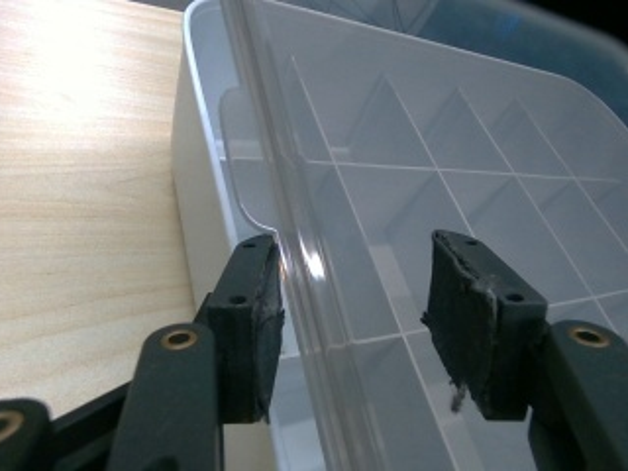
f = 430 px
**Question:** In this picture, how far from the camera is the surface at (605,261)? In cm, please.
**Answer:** 25.2 cm.

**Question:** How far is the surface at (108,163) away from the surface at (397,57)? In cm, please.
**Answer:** 16.2 cm.

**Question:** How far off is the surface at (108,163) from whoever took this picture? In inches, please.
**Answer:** 8.2 in.

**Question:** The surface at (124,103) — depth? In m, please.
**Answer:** 0.233 m.

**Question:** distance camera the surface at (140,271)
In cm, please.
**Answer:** 18.5 cm.

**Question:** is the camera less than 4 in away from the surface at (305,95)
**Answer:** No.

